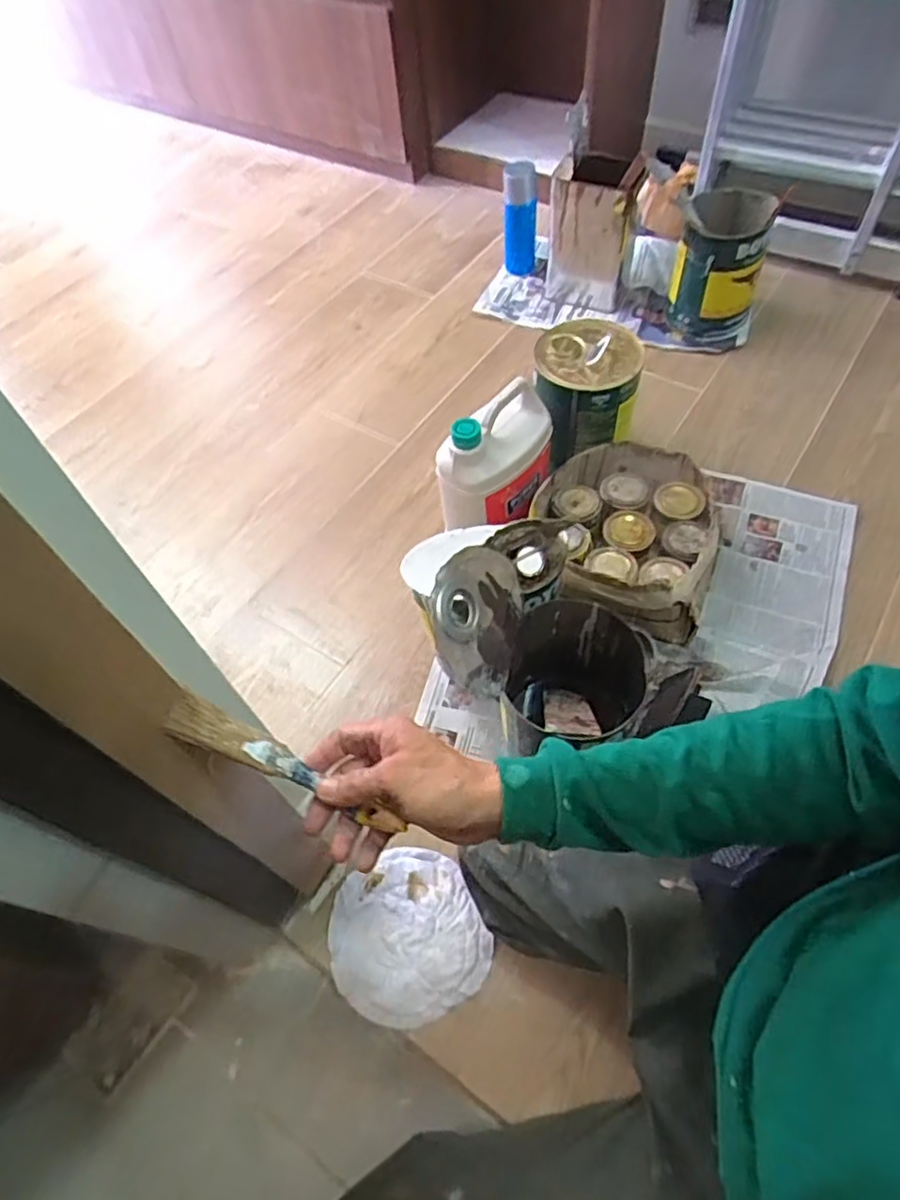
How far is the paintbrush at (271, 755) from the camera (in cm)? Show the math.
Opposite edges: (169, 710), (406, 827)
Physical size across the view ≈ 18.0 cm
Size in the image = √((406 - 169)² + (827 - 710)²) = 264 px
Focal length ≈ 670 px
Depth = focal length · physical size / size in the image = 670 · 18.0 / 264 = 45.7 cm
